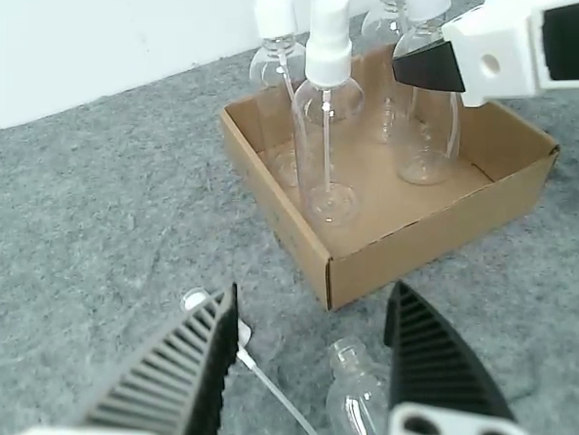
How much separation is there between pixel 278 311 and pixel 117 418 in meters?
0.169

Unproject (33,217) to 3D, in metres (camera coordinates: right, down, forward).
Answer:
(-0.183, 0.000, 0.315)

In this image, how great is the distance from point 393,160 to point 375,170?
0.61 inches

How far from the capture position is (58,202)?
1.053 feet

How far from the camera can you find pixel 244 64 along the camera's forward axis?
0.403 metres

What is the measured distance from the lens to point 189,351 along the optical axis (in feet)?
0.316

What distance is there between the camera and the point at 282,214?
24.4 centimetres

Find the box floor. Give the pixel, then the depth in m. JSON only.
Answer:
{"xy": [376, 203], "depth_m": 0.287}

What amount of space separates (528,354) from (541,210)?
0.287 feet

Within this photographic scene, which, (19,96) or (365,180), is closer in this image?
(365,180)

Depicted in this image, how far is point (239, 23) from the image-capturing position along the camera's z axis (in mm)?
437

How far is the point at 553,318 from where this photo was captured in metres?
0.216

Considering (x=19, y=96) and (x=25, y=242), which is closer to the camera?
(x=25, y=242)

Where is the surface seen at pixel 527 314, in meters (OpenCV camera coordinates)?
(0.118, 0.048, 0.220)

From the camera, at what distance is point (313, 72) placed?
8.20 inches

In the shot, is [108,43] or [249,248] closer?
[249,248]

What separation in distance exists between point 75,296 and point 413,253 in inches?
7.96

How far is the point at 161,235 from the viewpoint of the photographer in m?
0.289
